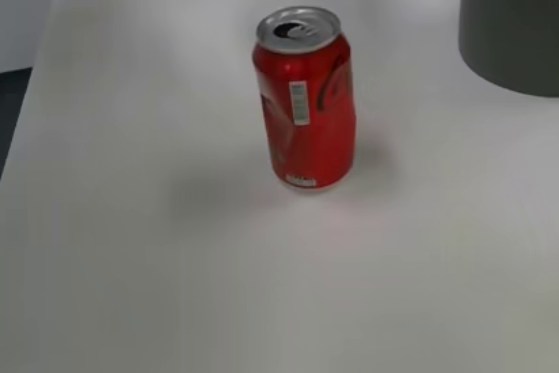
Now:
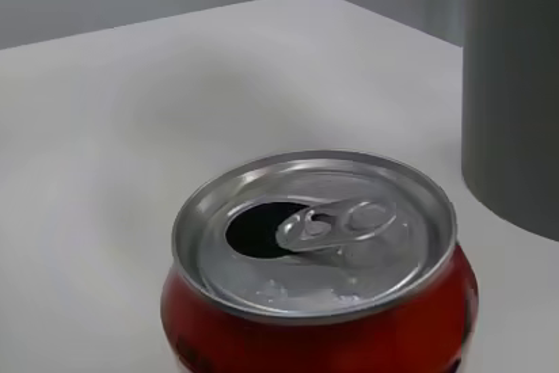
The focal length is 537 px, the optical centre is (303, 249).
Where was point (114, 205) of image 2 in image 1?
[248, 21]
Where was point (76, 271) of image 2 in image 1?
[223, 54]
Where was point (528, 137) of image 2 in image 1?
[487, 8]
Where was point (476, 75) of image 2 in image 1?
out of view
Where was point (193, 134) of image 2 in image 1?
out of view
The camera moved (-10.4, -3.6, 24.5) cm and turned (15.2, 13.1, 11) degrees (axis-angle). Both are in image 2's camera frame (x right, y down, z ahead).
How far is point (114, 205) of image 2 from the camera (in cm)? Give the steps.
Same point in image 1: (248, 21)
Lens distortion: small
Corrected for the turn = (248, 21) rotated by (-15.2, -13.1, -11) degrees = (98, 193)
Disparity in x = 98 - 114 = -16 px
Pixels from centre = 98 - 303 = -205 px
Depth = (focal length × move right - pixels from centre × move ahead) / disparity = (537 × (-10.4) - (-205) × 24.5) / (-16) = (-5584.8 - (-5022.5)) / (-16) = -562.3 / (-16) = 35.1 cm
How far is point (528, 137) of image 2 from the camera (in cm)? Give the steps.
Same point in image 1: (487, 8)
Lens distortion: small
Corrected for the turn = (487, 8) rotated by (-15.2, -13.1, -11) degrees = (319, 155)
Disparity in x = 319 - 528 = -209 px
Pixels from centre = 319 - 303 = 16 px
Depth = (focal length × move right - pixels from centre × move ahead) / disparity = (537 × (-10.4) - 16 × 24.5) / (-209) = (-5584.8 - 392) / (-209) = -5976.8 / (-209) = 28.6 cm
